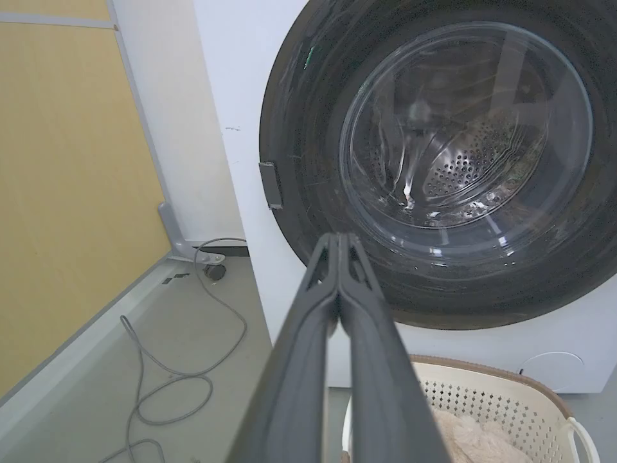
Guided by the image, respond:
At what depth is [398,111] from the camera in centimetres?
39.8

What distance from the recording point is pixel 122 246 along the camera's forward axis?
37.88 inches

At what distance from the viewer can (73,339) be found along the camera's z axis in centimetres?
83.5

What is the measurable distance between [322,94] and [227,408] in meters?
0.639

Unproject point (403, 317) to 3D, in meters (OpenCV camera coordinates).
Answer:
(0.139, 0.127, 0.452)

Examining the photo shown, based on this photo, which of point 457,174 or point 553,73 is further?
point 457,174

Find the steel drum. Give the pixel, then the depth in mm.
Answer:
[470, 173], 431 mm

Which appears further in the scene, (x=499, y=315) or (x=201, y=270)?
(x=201, y=270)

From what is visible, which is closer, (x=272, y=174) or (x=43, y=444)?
(x=272, y=174)

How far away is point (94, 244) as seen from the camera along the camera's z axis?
878 millimetres

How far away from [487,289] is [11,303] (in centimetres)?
90.7

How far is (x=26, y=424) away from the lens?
71.7 centimetres

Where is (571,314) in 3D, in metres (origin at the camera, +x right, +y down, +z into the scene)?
(0.410, 0.132, 0.443)

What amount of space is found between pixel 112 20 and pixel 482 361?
1.218 metres

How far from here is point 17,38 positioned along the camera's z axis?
0.667 meters

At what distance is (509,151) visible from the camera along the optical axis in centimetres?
40.4

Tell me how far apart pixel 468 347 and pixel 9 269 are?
2.984ft

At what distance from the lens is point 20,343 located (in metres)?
0.714
